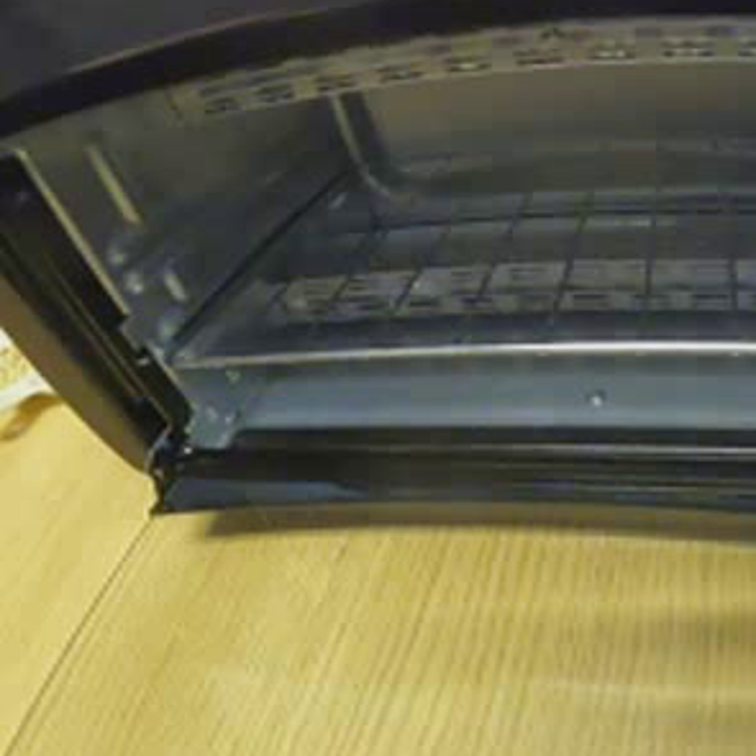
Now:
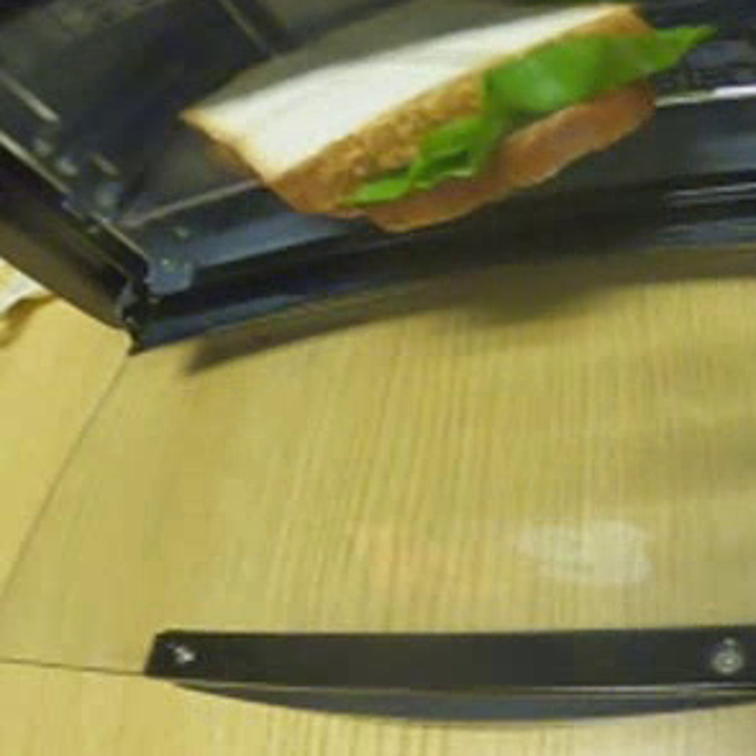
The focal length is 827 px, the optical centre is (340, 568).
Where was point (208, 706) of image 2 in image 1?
out of view
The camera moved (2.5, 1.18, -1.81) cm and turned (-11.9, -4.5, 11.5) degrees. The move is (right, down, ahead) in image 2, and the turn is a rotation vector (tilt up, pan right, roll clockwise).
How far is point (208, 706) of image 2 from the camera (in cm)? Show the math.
Same point in image 1: out of view, so can't triangulate
Depth by eye ≈ 23.9 cm
